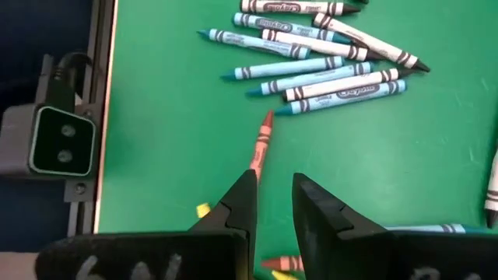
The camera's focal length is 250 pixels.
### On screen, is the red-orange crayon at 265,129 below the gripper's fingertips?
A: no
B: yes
A

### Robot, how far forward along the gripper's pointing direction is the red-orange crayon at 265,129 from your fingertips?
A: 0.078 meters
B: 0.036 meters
A

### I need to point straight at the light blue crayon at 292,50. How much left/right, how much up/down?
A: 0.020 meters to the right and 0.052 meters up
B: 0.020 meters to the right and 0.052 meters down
A

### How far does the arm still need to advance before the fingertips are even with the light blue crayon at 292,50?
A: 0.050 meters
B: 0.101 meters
B

